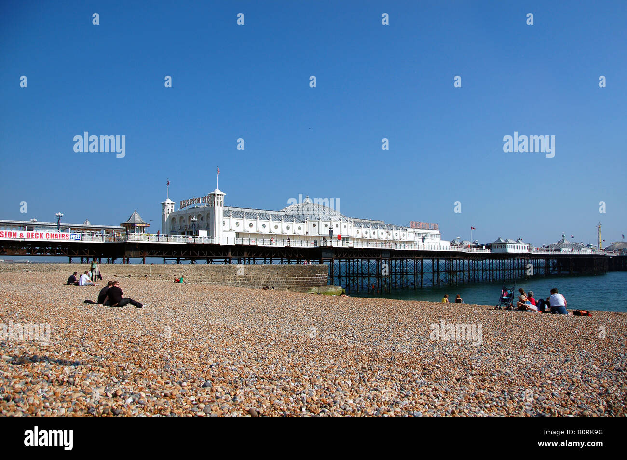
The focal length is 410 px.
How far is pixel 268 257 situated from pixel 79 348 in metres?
36.3

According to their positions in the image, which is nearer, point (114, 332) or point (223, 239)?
point (114, 332)

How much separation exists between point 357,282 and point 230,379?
154 feet

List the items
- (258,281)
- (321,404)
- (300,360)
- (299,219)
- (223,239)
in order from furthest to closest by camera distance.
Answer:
(299,219) → (223,239) → (258,281) → (300,360) → (321,404)

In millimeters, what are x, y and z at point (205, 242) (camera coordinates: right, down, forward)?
(-10305, 1171, 39312)

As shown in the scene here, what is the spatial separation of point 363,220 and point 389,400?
61.4 meters

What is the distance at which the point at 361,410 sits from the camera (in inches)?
219

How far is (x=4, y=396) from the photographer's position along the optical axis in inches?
193

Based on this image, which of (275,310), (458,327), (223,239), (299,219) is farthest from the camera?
(299,219)

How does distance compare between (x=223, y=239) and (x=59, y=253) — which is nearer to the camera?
(x=59, y=253)

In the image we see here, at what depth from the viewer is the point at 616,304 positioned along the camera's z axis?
109ft

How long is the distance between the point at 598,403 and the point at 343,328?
6255mm

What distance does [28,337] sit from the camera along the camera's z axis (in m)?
7.81

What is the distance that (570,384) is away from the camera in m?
7.26

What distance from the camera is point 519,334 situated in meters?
11.2

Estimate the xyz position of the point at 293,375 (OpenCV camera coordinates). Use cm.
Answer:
(-33, 238, 675)

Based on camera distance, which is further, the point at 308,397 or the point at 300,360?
the point at 300,360

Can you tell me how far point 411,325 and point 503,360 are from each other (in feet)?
13.5

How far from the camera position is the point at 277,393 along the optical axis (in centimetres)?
590

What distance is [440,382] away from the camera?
701 centimetres

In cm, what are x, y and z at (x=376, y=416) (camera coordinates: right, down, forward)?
(82, 242, 537)

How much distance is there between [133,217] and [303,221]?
21.7 meters

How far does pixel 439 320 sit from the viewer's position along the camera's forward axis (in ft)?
44.6
